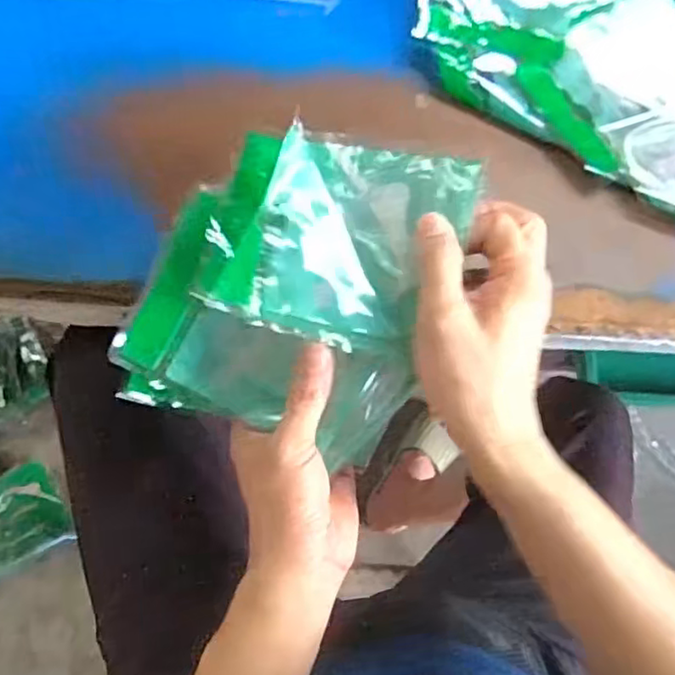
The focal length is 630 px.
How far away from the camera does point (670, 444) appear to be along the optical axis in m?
1.163

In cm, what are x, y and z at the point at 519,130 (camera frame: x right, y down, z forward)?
(12.7, -14.3, 46.8)

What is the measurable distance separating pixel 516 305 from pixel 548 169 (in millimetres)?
183

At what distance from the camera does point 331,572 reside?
0.339 m

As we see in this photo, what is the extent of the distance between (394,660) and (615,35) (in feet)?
1.591

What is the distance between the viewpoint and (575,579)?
0.323 m

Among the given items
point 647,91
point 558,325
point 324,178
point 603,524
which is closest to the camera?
point 603,524

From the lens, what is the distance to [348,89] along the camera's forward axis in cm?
49.8

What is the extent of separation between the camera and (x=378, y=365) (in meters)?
0.358

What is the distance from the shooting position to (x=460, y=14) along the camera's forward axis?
472mm

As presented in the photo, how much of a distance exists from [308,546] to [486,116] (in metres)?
0.327

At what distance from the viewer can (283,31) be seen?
504 mm

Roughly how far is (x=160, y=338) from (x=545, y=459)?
0.723 ft

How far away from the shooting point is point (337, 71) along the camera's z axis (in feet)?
1.639

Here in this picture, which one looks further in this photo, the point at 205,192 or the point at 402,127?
the point at 402,127

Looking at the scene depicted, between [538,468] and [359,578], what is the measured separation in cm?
41.7

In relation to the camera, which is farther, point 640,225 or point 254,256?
point 640,225

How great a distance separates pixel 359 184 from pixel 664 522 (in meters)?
1.064

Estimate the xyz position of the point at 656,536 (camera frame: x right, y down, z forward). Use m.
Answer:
(0.579, 0.366, 1.140)

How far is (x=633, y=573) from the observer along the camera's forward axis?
322 mm

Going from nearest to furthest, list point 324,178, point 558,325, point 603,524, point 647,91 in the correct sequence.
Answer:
point 603,524 → point 324,178 → point 558,325 → point 647,91

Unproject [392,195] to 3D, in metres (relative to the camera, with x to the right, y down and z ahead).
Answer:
(0.029, -0.076, 0.358)

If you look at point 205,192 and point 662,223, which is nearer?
point 205,192
